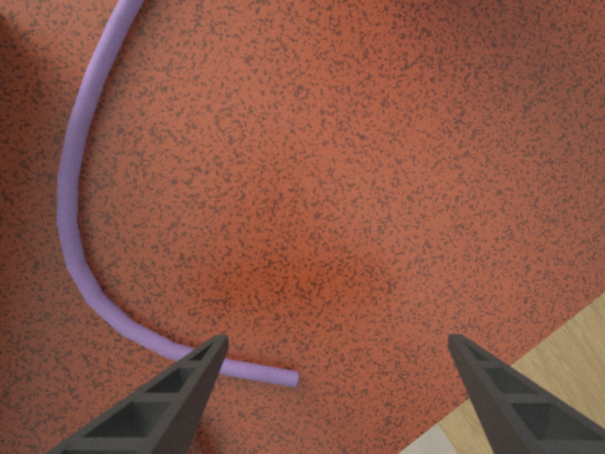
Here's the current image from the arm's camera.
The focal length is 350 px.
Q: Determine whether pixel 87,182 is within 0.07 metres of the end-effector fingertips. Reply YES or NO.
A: NO
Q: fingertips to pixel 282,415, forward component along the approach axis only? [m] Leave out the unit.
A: 0.014
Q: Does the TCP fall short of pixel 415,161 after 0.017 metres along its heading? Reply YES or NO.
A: YES
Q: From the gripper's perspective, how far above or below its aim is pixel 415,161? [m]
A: up 0.055
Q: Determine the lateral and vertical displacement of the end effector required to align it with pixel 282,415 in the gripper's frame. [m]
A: left 0.022 and down 0.044
